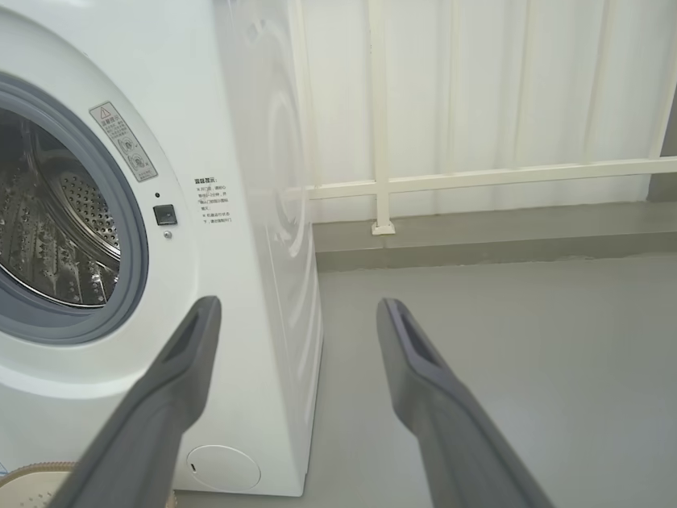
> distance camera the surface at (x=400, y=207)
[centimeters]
Depth: 138.3 centimeters.
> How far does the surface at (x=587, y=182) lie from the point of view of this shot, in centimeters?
Around 130.4 centimeters.
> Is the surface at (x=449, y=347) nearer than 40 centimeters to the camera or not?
Nope
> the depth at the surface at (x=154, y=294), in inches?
Roughly 17.3 inches.
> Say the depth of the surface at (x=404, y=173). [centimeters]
The camera is 127.3 centimeters from the surface at (x=404, y=173).
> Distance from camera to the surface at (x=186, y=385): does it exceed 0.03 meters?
Yep
